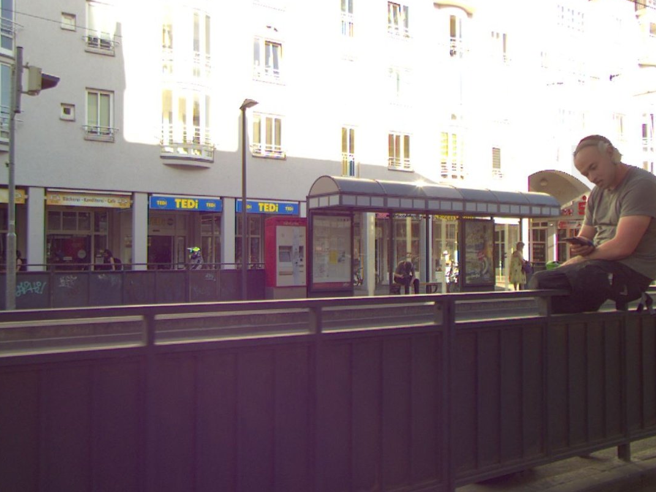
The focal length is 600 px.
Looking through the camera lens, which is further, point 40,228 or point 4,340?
point 40,228

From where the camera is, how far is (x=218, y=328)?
11.0 m

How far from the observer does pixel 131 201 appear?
762 inches

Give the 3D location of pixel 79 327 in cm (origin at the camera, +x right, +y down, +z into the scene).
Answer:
(-414, 130, 972)

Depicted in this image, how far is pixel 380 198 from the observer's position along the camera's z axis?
14.3 meters

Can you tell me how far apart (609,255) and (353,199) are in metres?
10.6

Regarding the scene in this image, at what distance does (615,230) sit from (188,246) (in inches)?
850

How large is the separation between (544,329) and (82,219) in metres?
24.3

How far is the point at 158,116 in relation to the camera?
65.7 ft

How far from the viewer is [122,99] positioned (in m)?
19.2

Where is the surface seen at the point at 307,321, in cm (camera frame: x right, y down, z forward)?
(-44, 147, 1215)

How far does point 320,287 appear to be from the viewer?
14942 millimetres

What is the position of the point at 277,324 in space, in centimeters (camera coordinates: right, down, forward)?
(-101, 146, 1167)

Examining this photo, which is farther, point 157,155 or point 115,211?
point 115,211

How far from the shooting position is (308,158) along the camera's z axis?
77.4ft

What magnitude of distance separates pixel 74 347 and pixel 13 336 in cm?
100

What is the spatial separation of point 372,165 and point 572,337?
22538 mm

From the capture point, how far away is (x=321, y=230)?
587 inches

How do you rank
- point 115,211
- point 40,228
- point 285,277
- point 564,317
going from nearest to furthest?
point 564,317, point 285,277, point 40,228, point 115,211

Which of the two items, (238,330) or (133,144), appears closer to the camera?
(238,330)

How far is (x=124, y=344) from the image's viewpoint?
955cm

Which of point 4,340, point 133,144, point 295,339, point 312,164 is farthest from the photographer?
point 312,164

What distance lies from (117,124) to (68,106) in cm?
159
